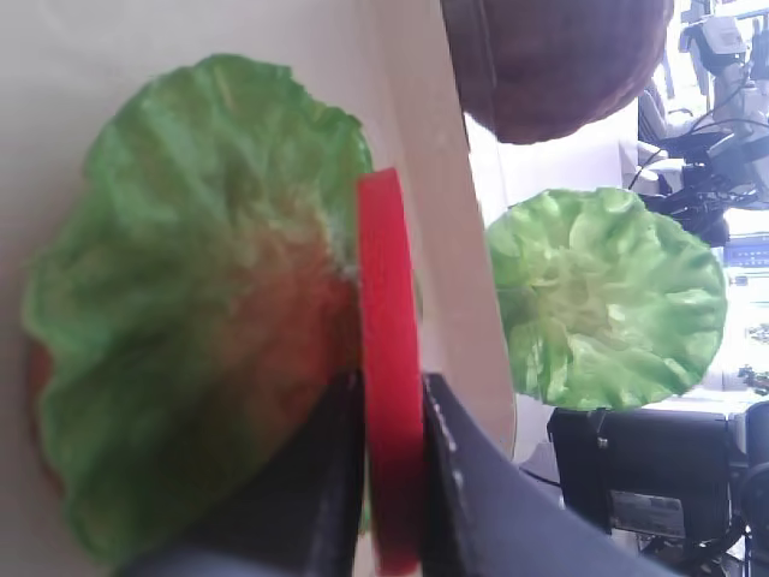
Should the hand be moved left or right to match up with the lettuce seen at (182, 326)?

Left

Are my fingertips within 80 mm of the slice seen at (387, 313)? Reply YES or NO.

YES

